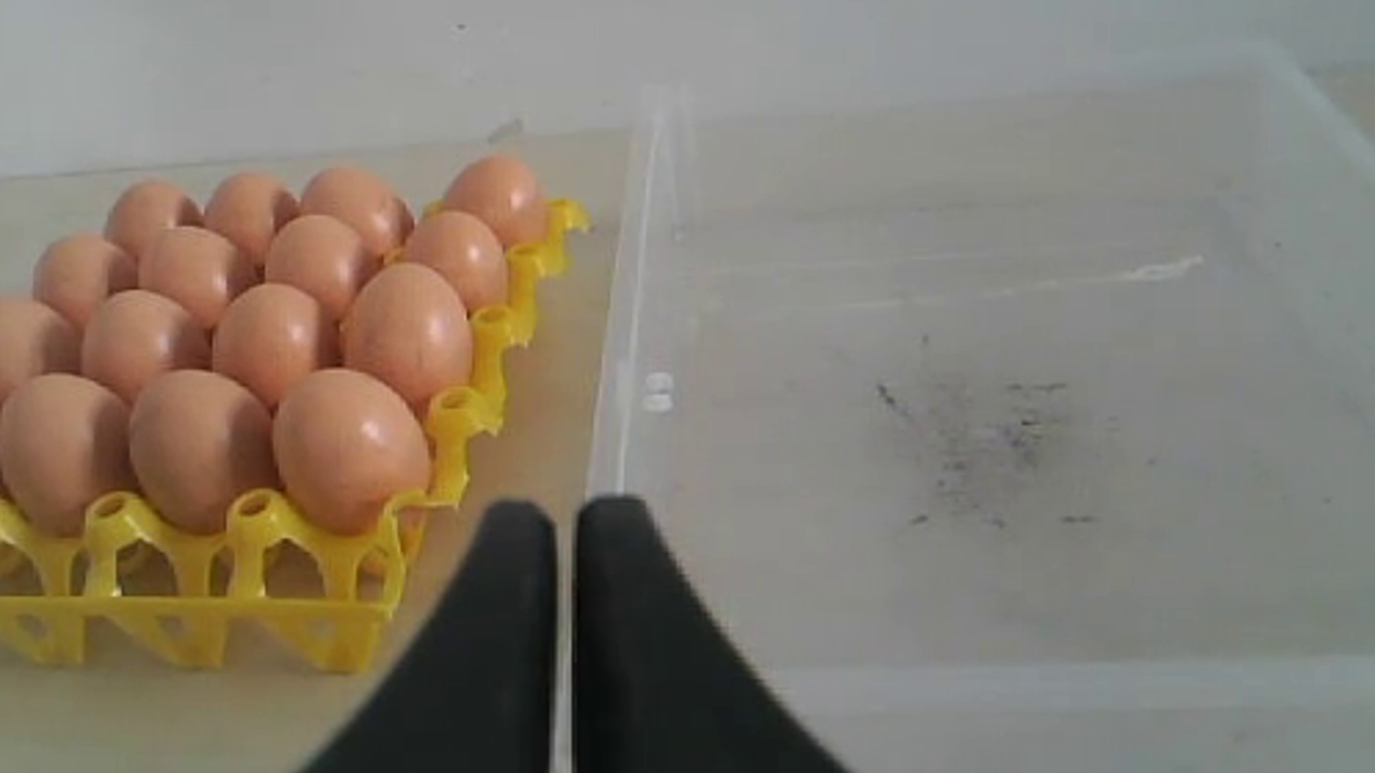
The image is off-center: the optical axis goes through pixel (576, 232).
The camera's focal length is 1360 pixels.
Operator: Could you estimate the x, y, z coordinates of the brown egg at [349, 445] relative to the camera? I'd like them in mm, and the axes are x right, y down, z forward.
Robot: (-66, 62, 398)
